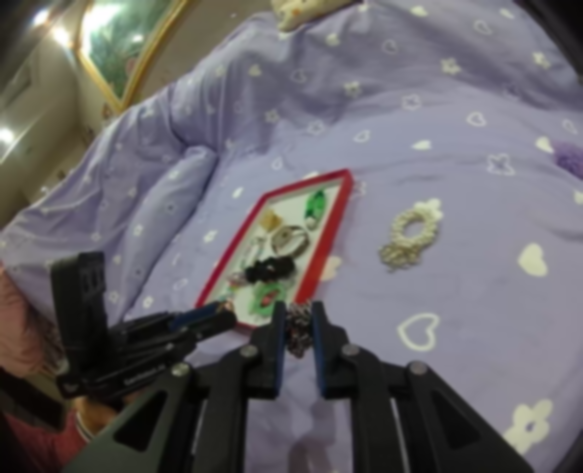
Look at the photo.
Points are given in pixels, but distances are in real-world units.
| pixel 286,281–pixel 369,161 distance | 25.8 cm |
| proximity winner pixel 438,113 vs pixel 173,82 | Pixel 438,113 |
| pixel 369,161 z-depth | 36.7 cm |
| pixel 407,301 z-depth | 18.9 cm |
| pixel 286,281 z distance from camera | 29.6 cm |
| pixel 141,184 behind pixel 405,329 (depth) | 57.2 cm |
